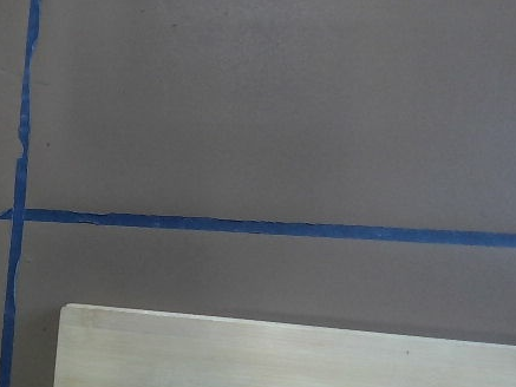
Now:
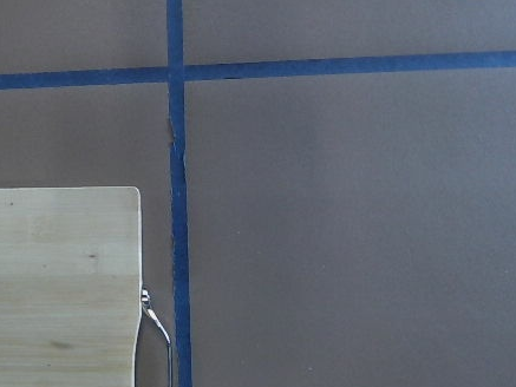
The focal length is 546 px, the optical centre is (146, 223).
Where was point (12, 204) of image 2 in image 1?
[407, 352]
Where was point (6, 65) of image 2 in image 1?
[398, 219]
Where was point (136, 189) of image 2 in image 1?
out of view
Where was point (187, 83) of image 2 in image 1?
out of view
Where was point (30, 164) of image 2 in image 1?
[416, 312]
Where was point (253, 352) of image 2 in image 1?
out of view
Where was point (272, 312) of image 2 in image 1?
out of view
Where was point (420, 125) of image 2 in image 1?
out of view
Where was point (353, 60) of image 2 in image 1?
out of view
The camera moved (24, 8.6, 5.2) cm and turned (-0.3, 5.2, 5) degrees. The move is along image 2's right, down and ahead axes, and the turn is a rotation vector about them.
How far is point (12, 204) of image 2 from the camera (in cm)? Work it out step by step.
In image 1: (407, 352)
Lens distortion: small
Corrected for the turn = (407, 352) rotated by (0.3, -5.2, -5) degrees = (358, 324)
Disparity in x = 358 - 12 = 346 px
Pixels from centre = 358 - 146 = 212 px
Depth = (focal length * move right - pixels from centre * move ahead) / disparity = (546 * 24 - 212 * 5.2) / 346 = (13104 - 1102.4) / 346 = 12001.6 / 346 = 34.7 cm
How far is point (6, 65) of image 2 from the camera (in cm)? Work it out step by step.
In image 1: (398, 219)
Lens distortion: small
Corrected for the turn = (398, 219) rotated by (0.3, -5.2, -5) degrees = (339, 197)
Disparity in x = 339 - 6 = 333 px
Pixels from centre = 339 - 146 = 193 px
Depth = (focal length * move right - pixels from centre * move ahead) / disparity = (546 * 24 - 193 * 5.2) / 333 = (13104 - 1003.6) / 333 = 12100.4 / 333 = 36.3 cm
